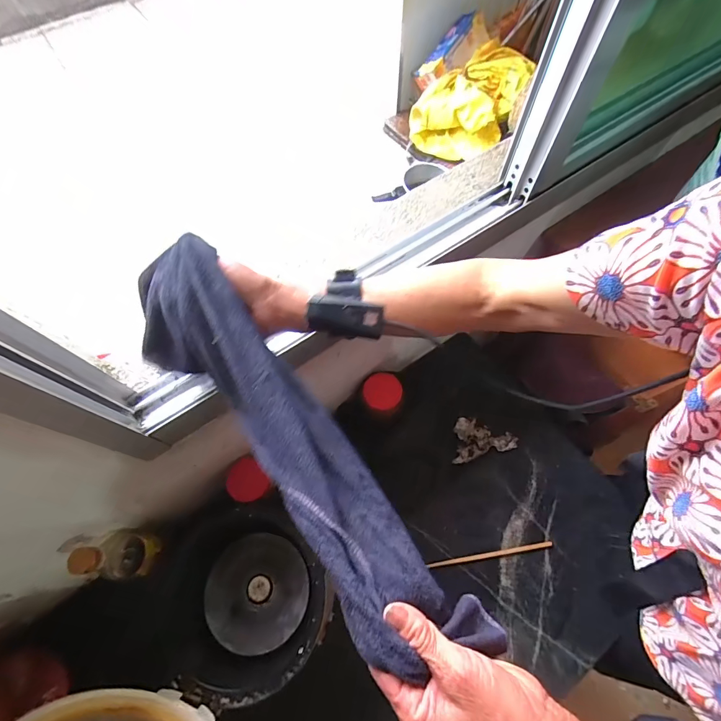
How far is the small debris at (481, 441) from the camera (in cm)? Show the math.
Opposite edges: (457, 439), (518, 439)
Actual size: about 12.4 cm
Apparent size = 518 - 457 = 61 px
Focal length: about 380 px
Depth = focal length * actual size / apparent size = 380 * 12.4 / 61 = 77.2 cm
